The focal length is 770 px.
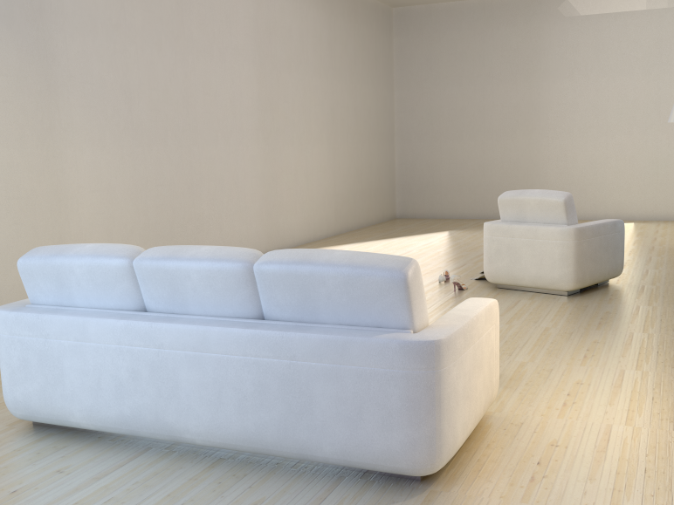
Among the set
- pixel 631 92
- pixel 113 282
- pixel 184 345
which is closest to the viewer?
pixel 184 345

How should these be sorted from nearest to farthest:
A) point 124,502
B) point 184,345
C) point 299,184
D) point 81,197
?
point 124,502 → point 184,345 → point 81,197 → point 299,184

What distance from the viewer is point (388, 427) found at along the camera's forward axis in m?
2.78

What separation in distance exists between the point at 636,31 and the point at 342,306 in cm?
1055

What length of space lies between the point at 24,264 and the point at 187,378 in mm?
982

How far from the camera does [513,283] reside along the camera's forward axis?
652cm

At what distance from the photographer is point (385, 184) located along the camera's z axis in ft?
43.1

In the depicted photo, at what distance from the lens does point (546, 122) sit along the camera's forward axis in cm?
1246

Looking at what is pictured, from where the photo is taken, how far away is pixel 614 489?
2.75m

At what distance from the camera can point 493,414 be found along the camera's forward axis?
3570mm

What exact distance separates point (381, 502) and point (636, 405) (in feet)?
5.15

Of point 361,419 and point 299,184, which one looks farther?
point 299,184

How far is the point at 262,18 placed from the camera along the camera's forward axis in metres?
9.18

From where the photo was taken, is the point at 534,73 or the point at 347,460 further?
the point at 534,73

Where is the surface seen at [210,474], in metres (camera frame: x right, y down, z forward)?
(-0.49, 0.87, 3.00)

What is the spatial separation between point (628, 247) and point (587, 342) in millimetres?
4693

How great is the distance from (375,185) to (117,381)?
973cm

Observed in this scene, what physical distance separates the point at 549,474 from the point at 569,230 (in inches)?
139

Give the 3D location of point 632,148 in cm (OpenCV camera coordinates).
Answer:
(459, -161, 1199)

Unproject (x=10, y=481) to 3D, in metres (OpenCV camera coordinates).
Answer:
(-1.27, 0.89, 3.01)

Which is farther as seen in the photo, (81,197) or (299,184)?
(299,184)

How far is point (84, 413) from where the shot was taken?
3.36 metres

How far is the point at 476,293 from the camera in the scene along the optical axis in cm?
653
